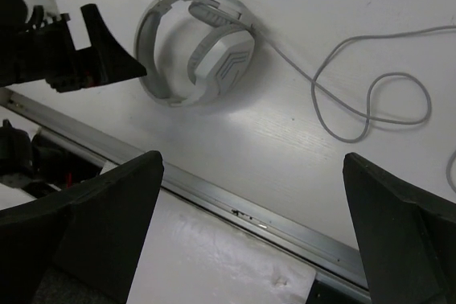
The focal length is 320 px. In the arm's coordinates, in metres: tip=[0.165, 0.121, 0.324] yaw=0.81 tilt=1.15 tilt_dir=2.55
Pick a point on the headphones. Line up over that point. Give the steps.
Headphones: pixel (219, 59)
Going straight down, the gripper lands at: (339, 183)
Gap right in the image ≈ -0.139 m
Gap up in the image ≈ 0.165 m
Image right, in the arm's axes = (cos(yaw), sin(yaw)) = (cos(0.81), sin(0.81)) = (0.689, 0.724)
Image up, in the arm's axes = (-sin(yaw), cos(yaw)) = (-0.724, 0.689)
Move = gap right × image right + gap up × image up = -0.139 × (0.689, 0.724) + 0.165 × (-0.724, 0.689) = (-0.215, 0.013) m
New position = tip + move = (0.165, 0.121) + (-0.215, 0.013) = (-0.050, 0.134) m
Length of the move = √((-0.215)² + 0.013²) = 0.215 m
Lined up already (within 0.02 m)? 0.215 ≥ 0.02, so no
